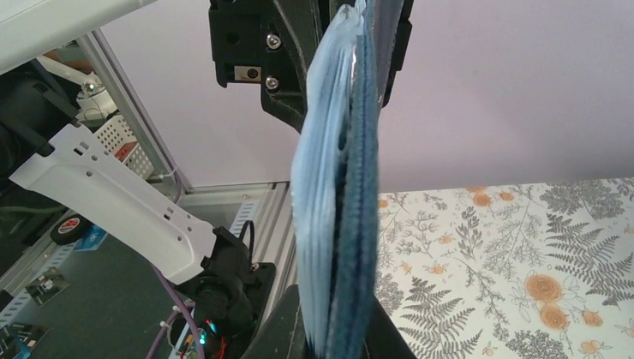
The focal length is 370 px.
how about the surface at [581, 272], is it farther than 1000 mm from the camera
no
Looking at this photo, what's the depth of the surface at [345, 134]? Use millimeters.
Maybe 63 mm.
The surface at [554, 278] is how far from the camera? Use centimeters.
46.7 cm, roughly.
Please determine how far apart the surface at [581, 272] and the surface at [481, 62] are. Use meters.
It comes to 0.315 m.
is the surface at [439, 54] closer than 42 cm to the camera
no
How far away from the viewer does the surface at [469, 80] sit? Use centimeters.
Approximately 55.2 cm.
